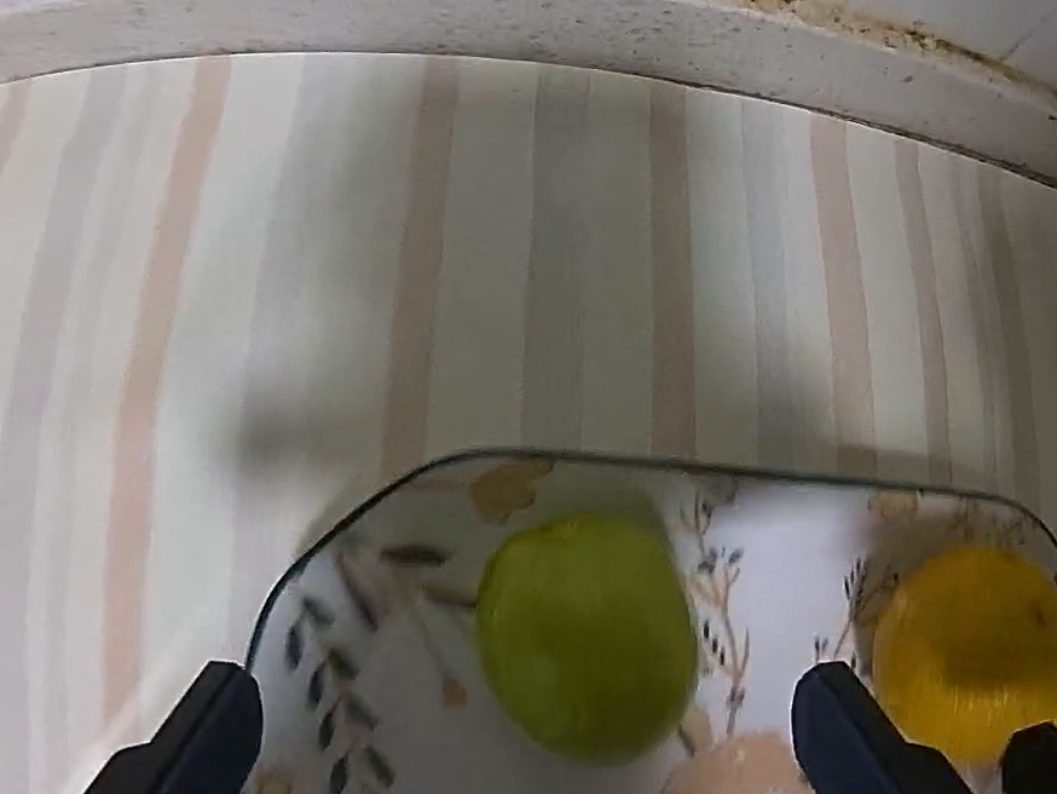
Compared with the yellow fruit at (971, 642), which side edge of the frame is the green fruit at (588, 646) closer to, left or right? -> left
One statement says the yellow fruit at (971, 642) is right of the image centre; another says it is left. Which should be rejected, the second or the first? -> the second
